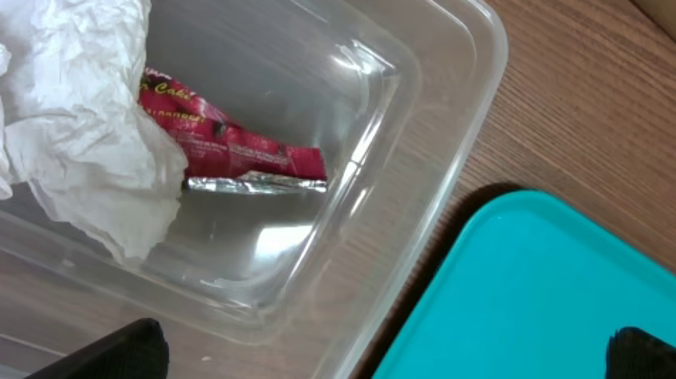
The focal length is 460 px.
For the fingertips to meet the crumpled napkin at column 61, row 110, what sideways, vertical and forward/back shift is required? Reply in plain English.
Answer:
13.8 centimeters left, 1.5 centimeters up and 11.6 centimeters forward to reach the crumpled napkin at column 61, row 110.
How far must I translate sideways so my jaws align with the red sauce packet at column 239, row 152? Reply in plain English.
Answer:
About 7.0 centimeters left, I think.
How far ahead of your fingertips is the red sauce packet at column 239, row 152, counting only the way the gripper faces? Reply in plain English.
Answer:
Approximately 13.2 centimeters.
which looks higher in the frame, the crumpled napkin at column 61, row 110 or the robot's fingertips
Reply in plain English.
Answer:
In the frame, the crumpled napkin at column 61, row 110 appears higher than the robot's fingertips.
